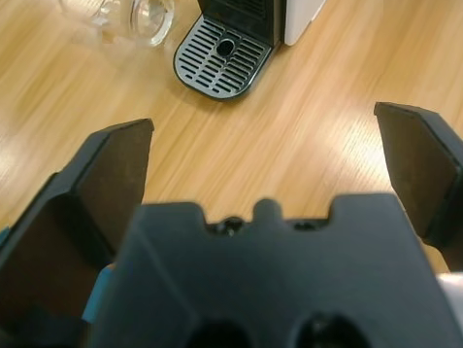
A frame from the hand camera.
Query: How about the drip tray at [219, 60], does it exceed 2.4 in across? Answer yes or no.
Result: Yes.
